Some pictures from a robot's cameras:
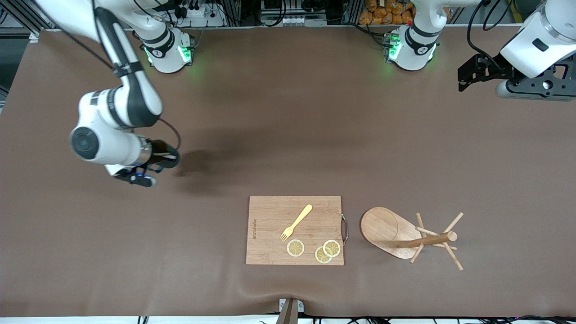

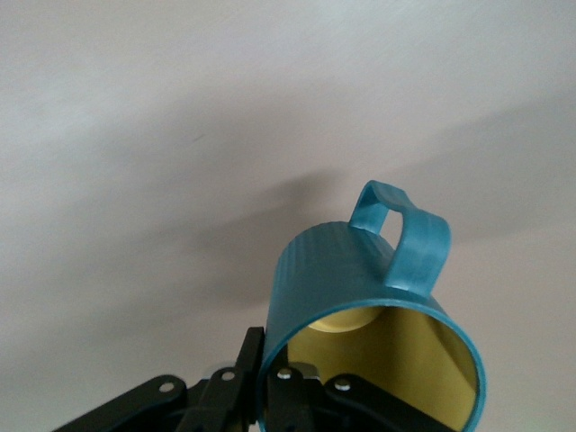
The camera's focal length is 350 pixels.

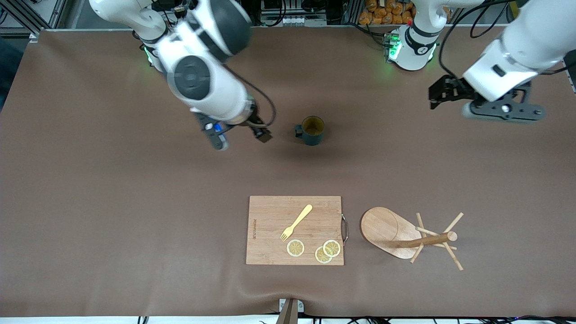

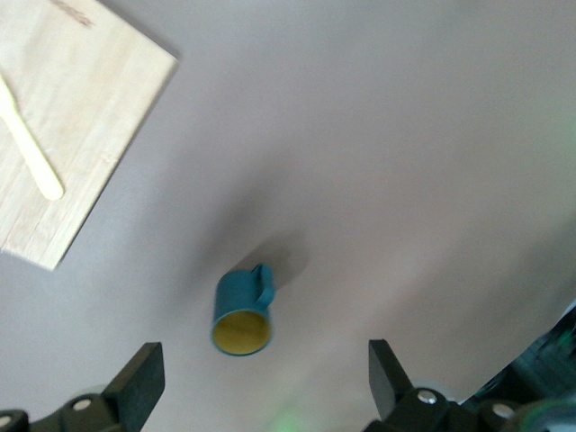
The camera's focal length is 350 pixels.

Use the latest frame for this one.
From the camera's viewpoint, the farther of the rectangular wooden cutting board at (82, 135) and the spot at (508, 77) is the spot at (508, 77).
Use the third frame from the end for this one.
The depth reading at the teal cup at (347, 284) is 120 mm.
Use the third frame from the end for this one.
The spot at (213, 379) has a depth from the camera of 115 mm.
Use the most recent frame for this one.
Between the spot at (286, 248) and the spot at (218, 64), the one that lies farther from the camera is the spot at (286, 248).
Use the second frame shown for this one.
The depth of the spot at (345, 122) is 248 mm.
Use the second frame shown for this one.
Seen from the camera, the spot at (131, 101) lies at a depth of 247 mm.
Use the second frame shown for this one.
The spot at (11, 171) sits 272 mm from the camera.
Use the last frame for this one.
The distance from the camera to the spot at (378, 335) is 601 mm.
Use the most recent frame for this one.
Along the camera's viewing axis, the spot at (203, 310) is 530 mm out.
